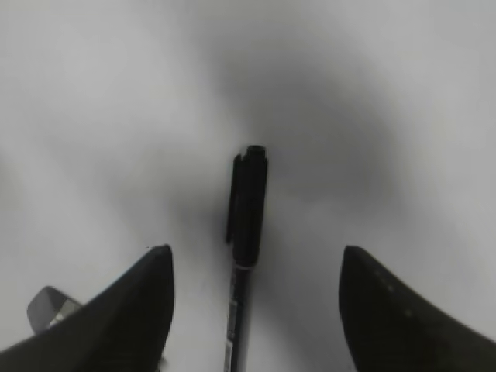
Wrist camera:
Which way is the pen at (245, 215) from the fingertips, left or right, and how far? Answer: Left: 4 mm
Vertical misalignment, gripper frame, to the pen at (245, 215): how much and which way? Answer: Up: 2 mm
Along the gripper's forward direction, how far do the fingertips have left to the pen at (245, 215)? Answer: 35 mm
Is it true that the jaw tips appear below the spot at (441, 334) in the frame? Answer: No
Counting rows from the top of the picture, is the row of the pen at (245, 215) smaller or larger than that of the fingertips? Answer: Smaller
